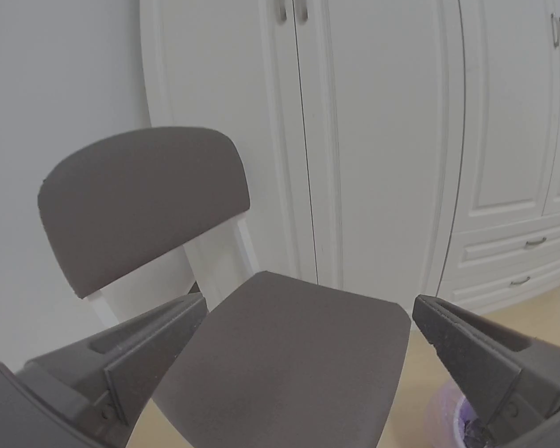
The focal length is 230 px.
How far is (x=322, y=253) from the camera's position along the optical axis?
63.6 cm

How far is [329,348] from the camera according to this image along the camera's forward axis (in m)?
0.360

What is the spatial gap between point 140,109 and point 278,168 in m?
0.606

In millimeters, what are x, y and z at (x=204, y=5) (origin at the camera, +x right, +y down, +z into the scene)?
(-194, -484, 372)

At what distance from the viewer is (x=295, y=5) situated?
352mm

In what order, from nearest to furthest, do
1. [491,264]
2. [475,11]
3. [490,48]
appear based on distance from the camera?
[475,11]
[490,48]
[491,264]

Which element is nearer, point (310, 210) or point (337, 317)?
point (337, 317)

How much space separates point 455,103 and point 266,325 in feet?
2.102

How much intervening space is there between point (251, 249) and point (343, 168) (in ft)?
0.991

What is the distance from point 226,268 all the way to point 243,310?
254 mm

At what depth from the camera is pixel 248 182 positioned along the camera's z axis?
56.4 centimetres

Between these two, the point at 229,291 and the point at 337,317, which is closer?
the point at 337,317

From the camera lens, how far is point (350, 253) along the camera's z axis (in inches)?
24.63

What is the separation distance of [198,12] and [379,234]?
0.724 meters

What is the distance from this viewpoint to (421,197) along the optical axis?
20.44 inches

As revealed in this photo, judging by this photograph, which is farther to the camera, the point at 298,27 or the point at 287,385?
the point at 298,27

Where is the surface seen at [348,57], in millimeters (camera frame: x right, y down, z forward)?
(140, -351, 393)

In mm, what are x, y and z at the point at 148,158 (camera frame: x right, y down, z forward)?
(-214, -98, 338)

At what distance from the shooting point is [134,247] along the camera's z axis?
0.331 meters

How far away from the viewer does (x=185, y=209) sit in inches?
15.70

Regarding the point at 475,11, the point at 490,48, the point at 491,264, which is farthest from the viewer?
the point at 491,264

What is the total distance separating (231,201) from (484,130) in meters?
0.643

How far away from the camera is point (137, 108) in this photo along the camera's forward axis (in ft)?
2.278
